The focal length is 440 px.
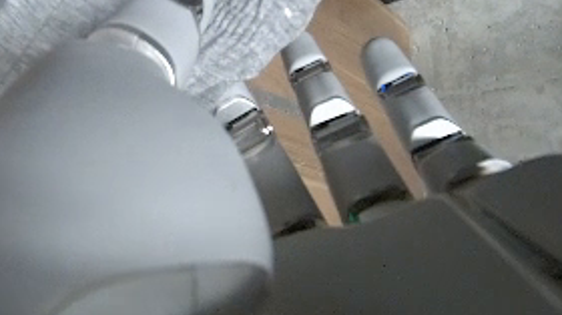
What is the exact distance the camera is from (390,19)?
92.9cm

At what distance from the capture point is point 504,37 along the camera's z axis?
37.52 inches

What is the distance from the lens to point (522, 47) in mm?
935

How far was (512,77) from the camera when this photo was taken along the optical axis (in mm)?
941

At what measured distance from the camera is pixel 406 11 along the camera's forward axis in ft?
3.43

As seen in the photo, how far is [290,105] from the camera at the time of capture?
23.50 inches
